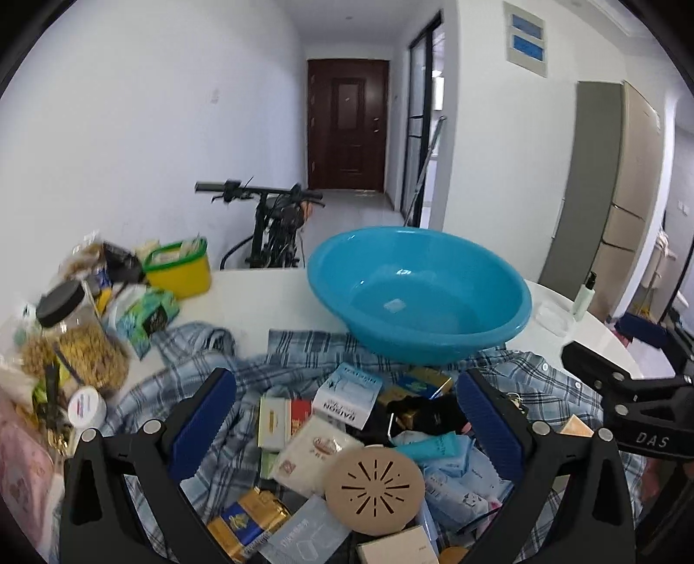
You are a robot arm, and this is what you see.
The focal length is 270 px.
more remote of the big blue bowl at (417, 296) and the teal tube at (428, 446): The big blue bowl.
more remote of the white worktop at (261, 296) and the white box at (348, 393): The white worktop.
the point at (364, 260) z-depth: 0.490 m.
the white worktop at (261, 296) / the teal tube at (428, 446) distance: 0.378 m.
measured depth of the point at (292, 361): 0.339 m.
